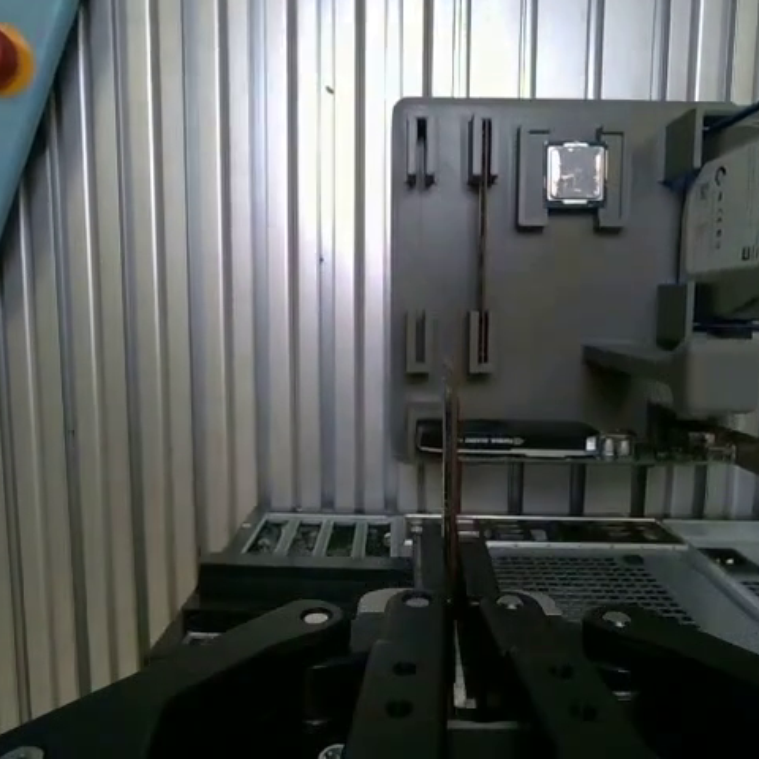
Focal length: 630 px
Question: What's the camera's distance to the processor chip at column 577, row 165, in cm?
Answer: 35.1cm

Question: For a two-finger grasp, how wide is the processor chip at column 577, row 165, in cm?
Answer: 3.3cm

